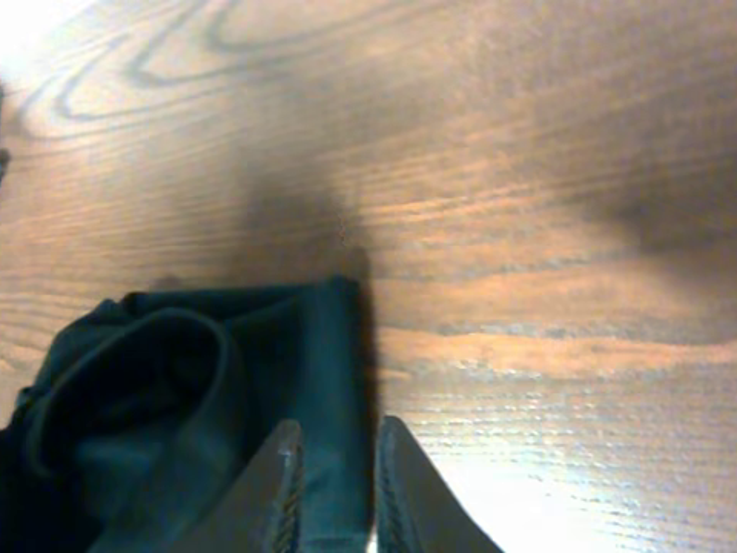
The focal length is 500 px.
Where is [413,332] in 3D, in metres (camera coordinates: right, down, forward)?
(0.022, 0.027, 0.245)

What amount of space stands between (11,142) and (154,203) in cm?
26.3

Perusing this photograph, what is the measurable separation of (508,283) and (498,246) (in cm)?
1.8

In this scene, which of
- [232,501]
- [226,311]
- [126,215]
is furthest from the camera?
[126,215]

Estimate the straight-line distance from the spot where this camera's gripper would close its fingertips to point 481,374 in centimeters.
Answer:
14.3

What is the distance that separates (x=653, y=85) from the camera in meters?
0.212

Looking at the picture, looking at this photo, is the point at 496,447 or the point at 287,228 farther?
the point at 287,228

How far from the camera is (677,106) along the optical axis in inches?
8.14

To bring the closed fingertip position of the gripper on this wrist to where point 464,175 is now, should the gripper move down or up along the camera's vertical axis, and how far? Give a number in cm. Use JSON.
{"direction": "up", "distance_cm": 8.3}

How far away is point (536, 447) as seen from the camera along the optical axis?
8.27 inches

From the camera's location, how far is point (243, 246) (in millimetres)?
308

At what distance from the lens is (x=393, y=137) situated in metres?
0.269

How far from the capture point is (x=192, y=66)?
364mm

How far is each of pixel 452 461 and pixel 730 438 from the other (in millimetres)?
103

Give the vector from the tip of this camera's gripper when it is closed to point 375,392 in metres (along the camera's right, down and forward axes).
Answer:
(0.009, 0.023, 0.154)

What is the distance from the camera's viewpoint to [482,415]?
22.3 cm

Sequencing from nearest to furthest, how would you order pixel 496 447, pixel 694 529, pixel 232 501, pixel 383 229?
pixel 232 501 → pixel 694 529 → pixel 496 447 → pixel 383 229

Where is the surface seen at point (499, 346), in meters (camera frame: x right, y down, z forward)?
(0.058, 0.031, 0.224)

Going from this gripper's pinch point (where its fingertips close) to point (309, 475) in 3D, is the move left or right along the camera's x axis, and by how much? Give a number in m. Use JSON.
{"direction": "left", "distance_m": 0.023}

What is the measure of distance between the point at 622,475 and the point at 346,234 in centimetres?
16.7

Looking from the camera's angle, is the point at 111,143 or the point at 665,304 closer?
the point at 665,304

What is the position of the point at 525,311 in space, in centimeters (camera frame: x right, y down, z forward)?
(6.8, 1.5, 22.2)

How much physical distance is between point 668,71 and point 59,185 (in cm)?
45.8

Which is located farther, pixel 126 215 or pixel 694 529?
pixel 126 215

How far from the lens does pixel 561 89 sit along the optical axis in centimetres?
23.0

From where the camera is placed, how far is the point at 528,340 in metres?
0.219

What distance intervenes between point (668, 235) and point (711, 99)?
0.185 feet
